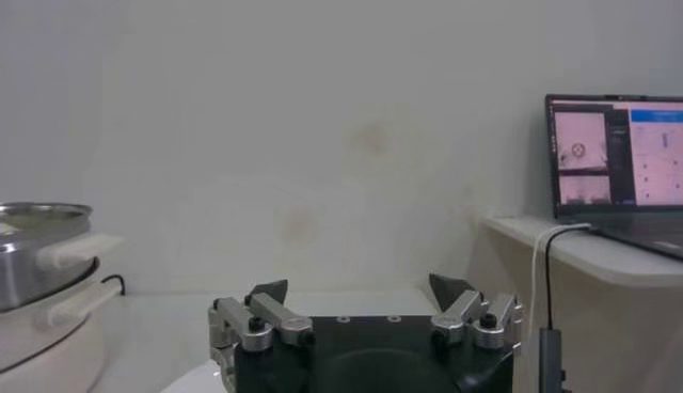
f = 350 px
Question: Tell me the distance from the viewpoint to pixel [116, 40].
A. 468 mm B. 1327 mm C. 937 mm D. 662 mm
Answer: D

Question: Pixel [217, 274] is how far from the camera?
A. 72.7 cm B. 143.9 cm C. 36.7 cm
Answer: A

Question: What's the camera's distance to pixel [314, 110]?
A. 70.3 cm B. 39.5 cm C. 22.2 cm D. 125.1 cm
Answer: A

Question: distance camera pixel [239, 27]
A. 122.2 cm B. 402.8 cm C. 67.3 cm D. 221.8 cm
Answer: C

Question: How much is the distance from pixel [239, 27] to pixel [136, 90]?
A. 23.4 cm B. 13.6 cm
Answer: A

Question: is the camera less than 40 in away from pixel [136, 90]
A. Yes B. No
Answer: A

